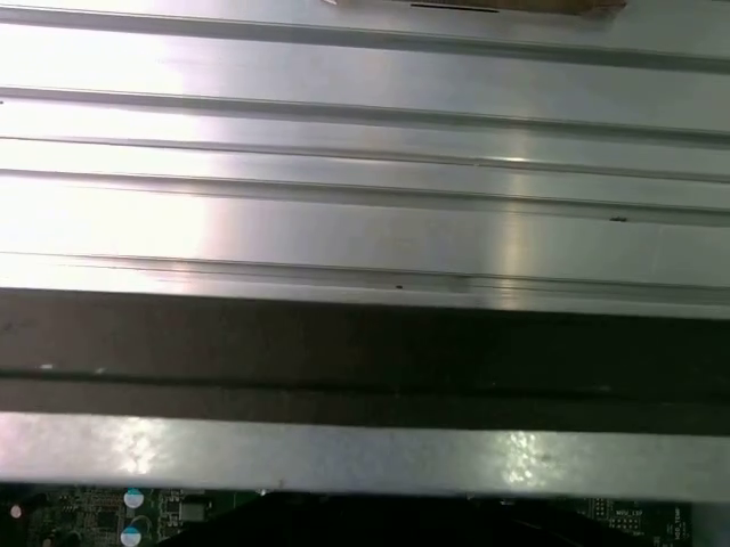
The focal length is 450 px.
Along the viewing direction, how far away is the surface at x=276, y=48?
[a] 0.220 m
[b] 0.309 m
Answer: a
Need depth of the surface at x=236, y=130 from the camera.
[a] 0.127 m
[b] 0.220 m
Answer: b
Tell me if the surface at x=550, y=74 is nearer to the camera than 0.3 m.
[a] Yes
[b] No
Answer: a
